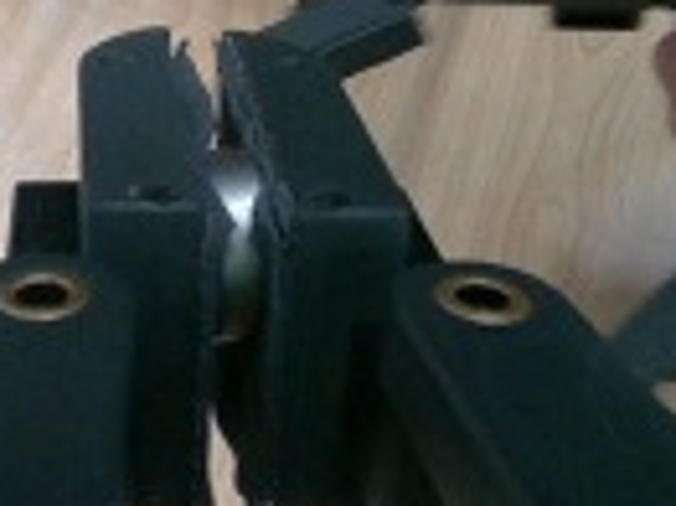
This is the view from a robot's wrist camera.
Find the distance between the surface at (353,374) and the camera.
about 9.1 cm

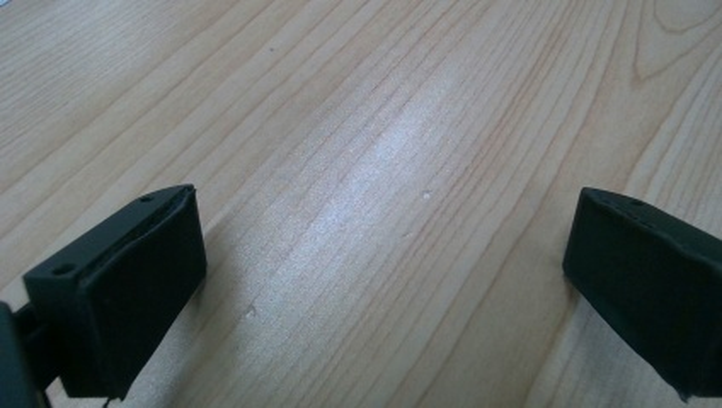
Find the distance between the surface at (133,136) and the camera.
about 11.1 cm

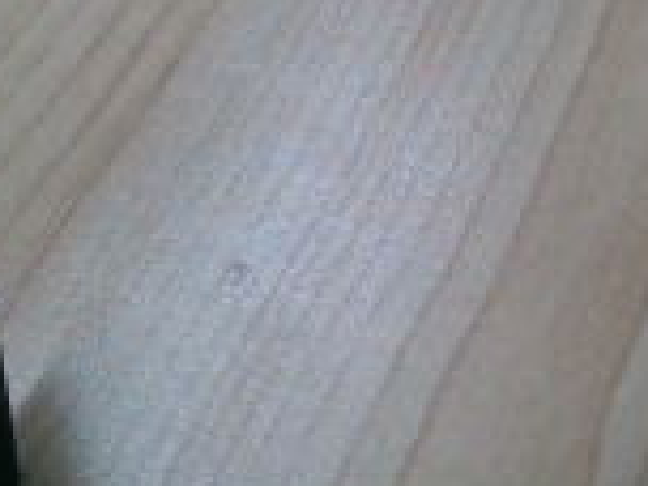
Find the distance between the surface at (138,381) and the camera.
about 10.4 cm

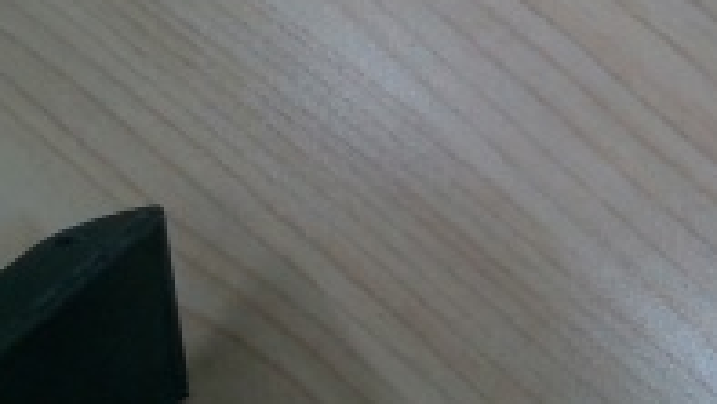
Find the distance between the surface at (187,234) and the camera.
about 11.1 cm

